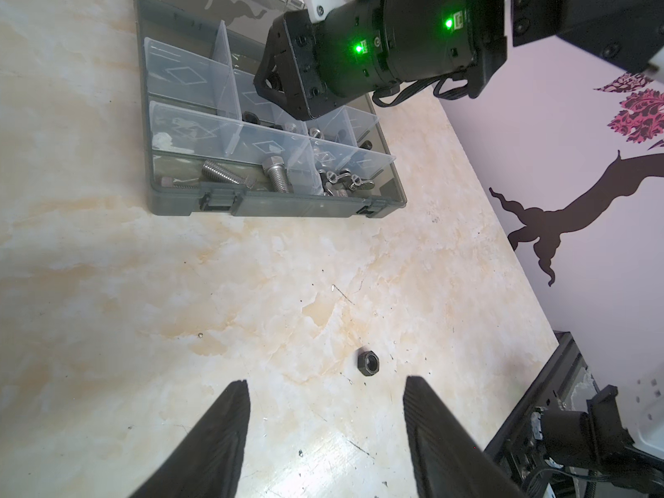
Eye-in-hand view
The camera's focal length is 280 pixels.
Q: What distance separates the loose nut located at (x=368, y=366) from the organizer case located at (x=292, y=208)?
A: 7.0 inches
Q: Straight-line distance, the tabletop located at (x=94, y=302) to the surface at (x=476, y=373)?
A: 17.8 inches
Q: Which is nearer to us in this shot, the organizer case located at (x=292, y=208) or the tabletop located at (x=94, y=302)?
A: the tabletop
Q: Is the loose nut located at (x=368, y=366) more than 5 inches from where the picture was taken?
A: yes
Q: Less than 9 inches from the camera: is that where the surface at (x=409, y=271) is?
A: no
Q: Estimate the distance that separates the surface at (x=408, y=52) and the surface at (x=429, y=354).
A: 12.7 inches
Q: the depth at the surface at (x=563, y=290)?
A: 25.6 inches
